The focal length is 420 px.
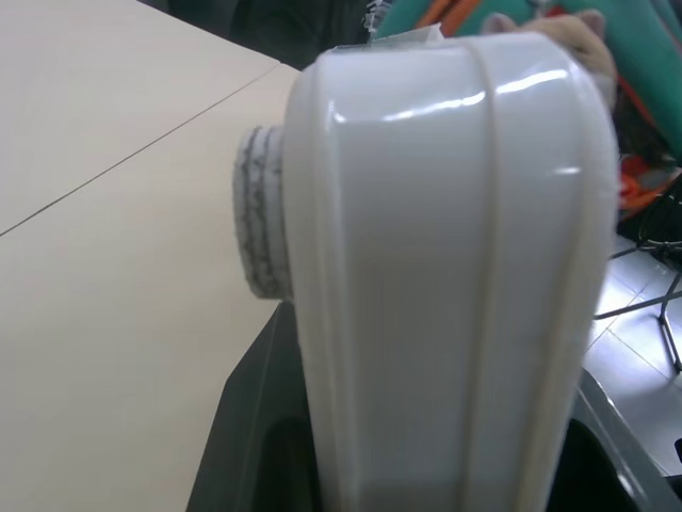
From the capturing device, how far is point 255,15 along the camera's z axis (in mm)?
913

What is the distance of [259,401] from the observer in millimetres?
62

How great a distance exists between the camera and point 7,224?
0.278 m

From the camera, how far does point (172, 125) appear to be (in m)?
0.426

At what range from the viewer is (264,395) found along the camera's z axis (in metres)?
0.063

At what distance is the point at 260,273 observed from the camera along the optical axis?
6.1 centimetres
